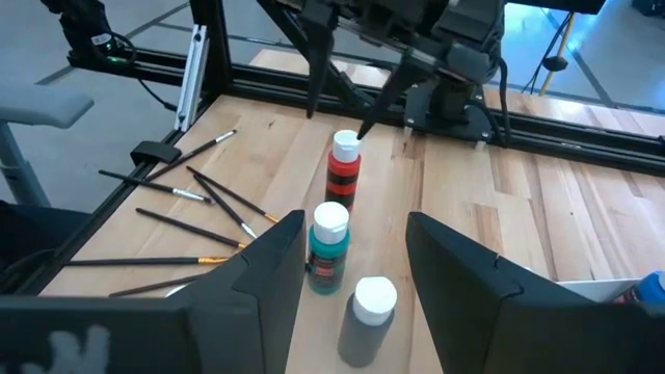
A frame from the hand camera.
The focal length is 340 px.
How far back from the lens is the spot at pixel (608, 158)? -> About 47.9 centimeters.
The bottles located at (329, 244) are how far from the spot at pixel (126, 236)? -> About 23.0 centimeters.
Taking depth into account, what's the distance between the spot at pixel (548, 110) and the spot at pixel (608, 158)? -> About 13.5 centimeters.
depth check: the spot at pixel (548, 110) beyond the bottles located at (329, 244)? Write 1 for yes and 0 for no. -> 1
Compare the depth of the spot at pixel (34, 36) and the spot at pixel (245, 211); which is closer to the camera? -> The spot at pixel (245, 211).
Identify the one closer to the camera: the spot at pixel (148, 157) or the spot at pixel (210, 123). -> The spot at pixel (148, 157).
